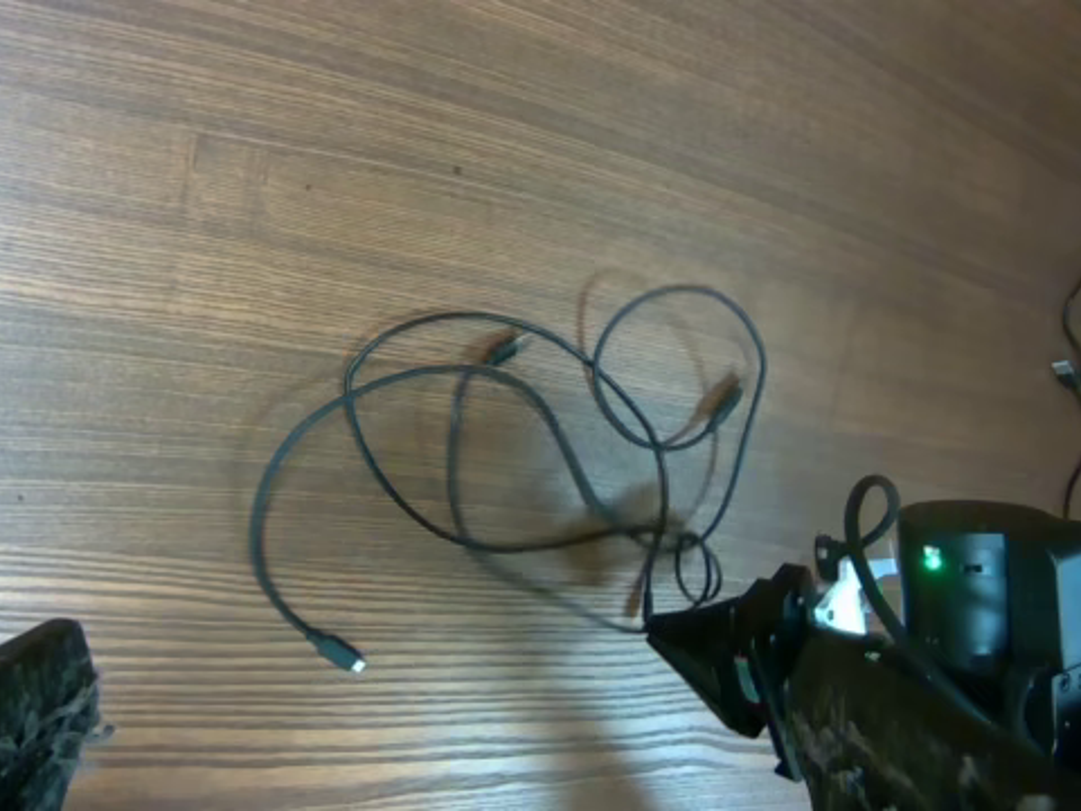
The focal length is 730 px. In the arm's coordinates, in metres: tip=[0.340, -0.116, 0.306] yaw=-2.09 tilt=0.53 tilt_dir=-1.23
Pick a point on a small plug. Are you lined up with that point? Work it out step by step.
Small plug: at (332, 645)
Where the gripper would land: (236, 432)
Offset right in the image ~ 0.052 m
Offset up in the image ~ -0.123 m
Image right, in the arm's axes = (cos(yaw), sin(yaw)) = (cos(-2.09), sin(-2.09)) = (-0.496, -0.868)
Image up, in the arm's axes = (-sin(yaw), cos(yaw)) = (0.868, -0.496)
Move = offset right * image right + offset up * image up = 0.052 * (-0.496, -0.868) + (-0.123) * (0.868, -0.496) = (-0.133, 0.016) m
Target = tip + move = (0.340, -0.116) + (-0.133, 0.016) = (0.207, -0.100) m
Distance to move = sqrt((-0.133)**2 + 0.016**2) = 0.134 m
Lined up (within 0.02 m)? 0.134 >= 0.02, so no
